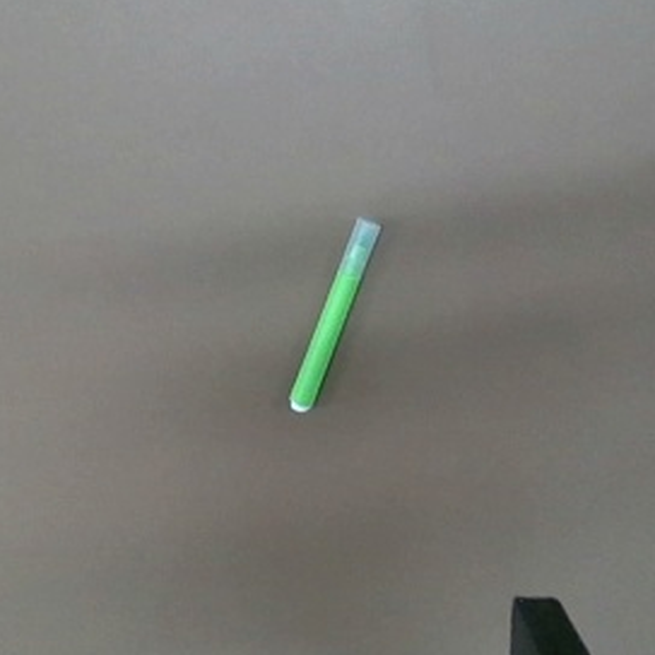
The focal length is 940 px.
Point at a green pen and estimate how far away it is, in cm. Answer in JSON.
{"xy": [331, 321], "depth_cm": 58.3}
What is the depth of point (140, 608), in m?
0.654
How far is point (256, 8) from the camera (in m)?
0.553
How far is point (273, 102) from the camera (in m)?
0.565
